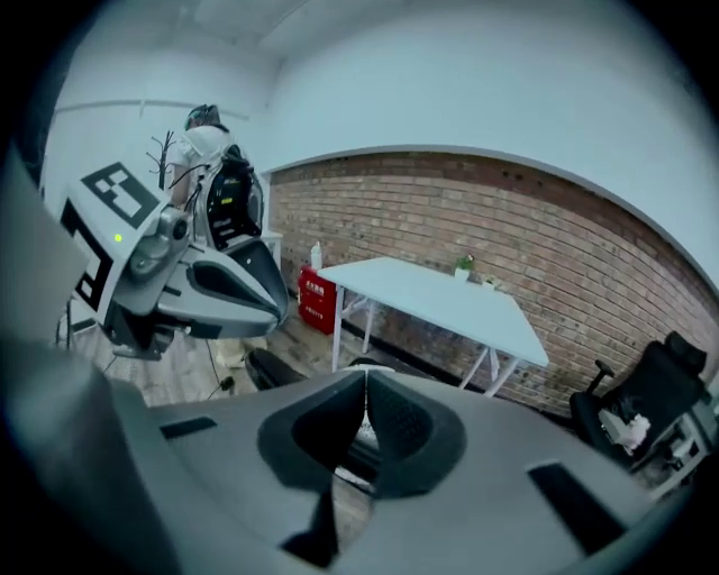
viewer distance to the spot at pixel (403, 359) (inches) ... 49.4
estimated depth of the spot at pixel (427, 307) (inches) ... 19.9
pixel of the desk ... (438, 298)
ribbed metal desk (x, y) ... can't see any ribbed metal desk
